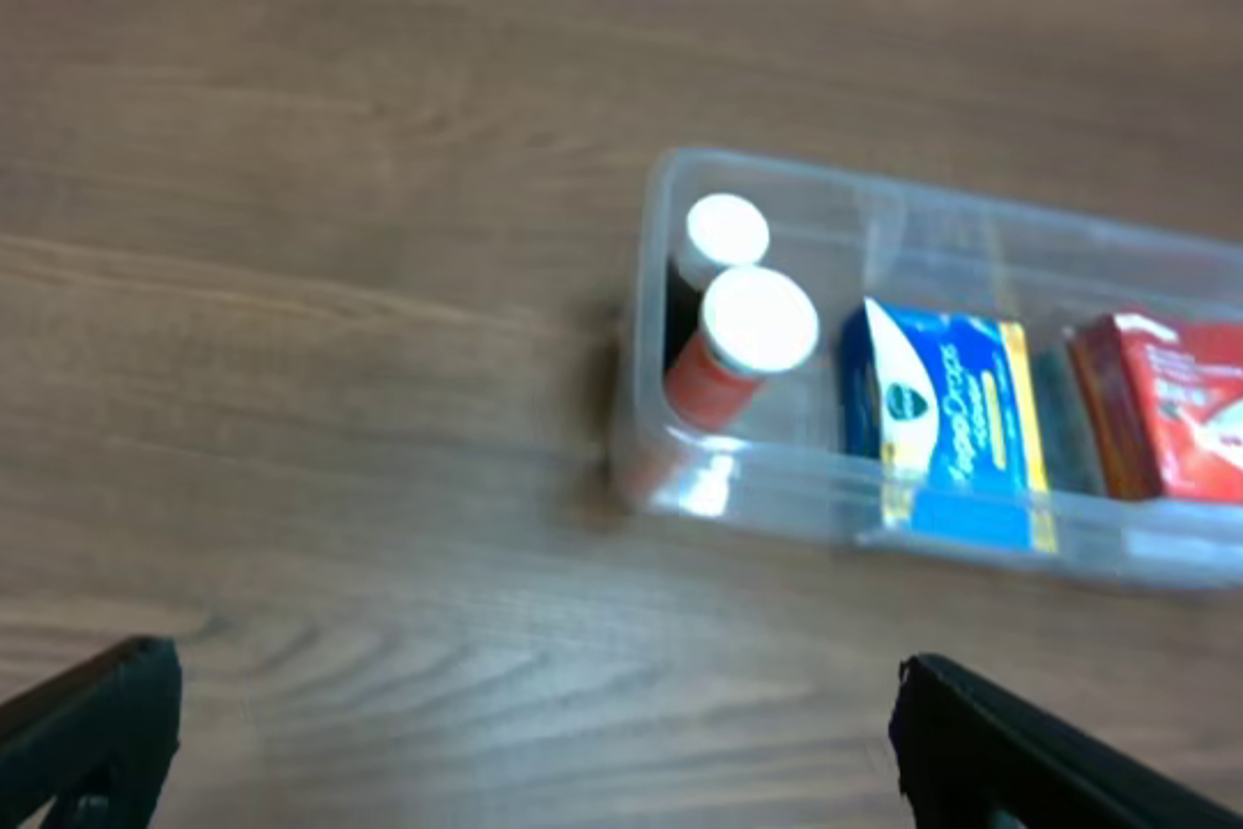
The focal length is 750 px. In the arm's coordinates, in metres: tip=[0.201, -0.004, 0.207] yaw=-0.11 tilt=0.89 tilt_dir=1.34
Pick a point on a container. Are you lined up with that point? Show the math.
Container: at (917, 245)
Going straight down, the gripper lands at: (450, 730)
Offset right in the image ≈ 0.190 m
Offset up in the image ≈ 0.195 m
Image right, in the arm's axes = (cos(yaw), sin(yaw)) = (cos(-0.11), sin(-0.11)) = (0.994, -0.110)
Image up, in the arm's axes = (-sin(yaw), cos(yaw)) = (0.110, 0.994)
Move = offset right × image right + offset up × image up = 0.190 × (0.994, -0.110) + 0.195 × (0.110, 0.994) = (0.210, 0.173) m
Goal = tip + move = (0.201, -0.004) + (0.210, 0.173) = (0.411, 0.169) m
Distance to move = √(0.210² + 0.173²) = 0.272 m
Lined up (within 0.02 m)? 0.272 ≥ 0.02, so no
